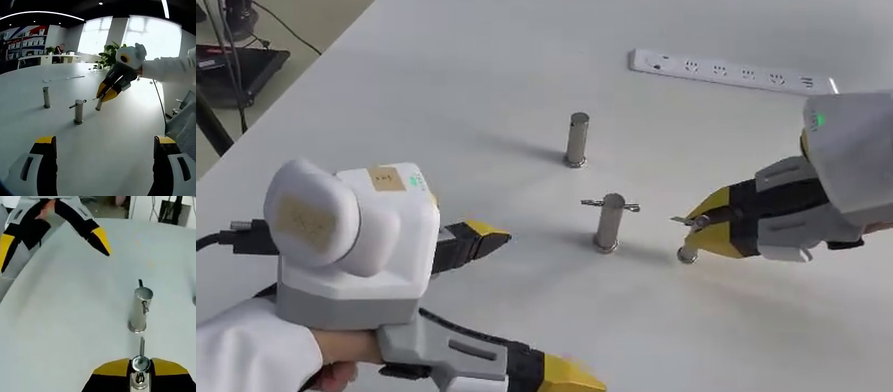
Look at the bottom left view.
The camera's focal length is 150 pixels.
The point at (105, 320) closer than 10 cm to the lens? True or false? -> false
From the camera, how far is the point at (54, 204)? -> 22.8 cm
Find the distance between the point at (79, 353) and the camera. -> 17.8 cm
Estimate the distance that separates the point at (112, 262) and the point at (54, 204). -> 16.3 cm
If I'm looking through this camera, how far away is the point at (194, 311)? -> 20.5 cm
